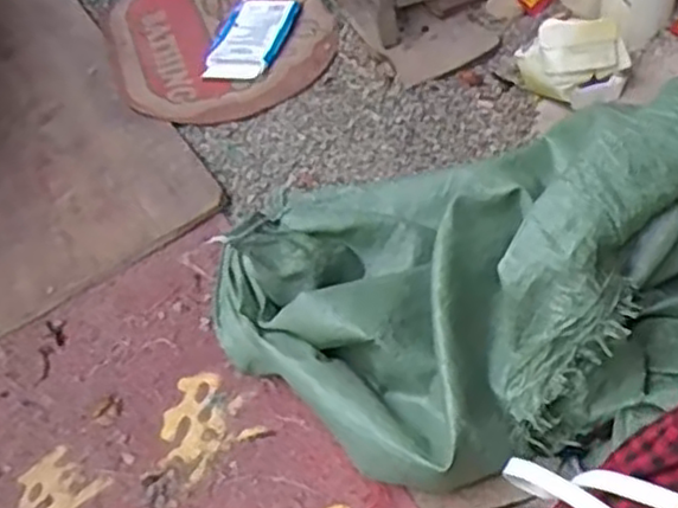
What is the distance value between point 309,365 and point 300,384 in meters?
0.02

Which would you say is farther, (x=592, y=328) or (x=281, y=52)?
(x=281, y=52)

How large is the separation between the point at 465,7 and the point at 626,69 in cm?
33.5

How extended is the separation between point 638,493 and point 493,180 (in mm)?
568

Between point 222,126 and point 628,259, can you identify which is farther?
point 222,126

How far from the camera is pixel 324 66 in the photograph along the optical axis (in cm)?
132.4

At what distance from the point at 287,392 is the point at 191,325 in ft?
0.59

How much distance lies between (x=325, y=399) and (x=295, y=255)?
0.541 feet

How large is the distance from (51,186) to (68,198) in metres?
0.03

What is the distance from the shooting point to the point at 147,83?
133.8 centimetres

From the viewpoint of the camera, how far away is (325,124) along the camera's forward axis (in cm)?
122.2

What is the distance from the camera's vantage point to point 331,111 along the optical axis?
4.076ft

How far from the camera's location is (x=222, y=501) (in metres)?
0.89

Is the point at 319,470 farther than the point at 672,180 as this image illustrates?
Yes

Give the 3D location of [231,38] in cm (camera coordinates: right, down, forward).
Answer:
(-18.5, -37.4, 139.1)

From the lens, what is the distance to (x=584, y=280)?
747mm

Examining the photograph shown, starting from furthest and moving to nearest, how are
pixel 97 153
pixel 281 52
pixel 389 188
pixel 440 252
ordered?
pixel 281 52
pixel 97 153
pixel 389 188
pixel 440 252

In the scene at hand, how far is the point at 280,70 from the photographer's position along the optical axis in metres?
1.34

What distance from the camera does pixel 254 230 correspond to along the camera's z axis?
2.885 feet

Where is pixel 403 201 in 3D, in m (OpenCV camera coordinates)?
(0.087, -0.070, 1.063)

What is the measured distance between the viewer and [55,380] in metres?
1.01

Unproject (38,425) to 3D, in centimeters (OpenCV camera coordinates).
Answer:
(-34.8, 20.0, 97.9)

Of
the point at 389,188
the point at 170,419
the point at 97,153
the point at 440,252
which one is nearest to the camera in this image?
the point at 440,252
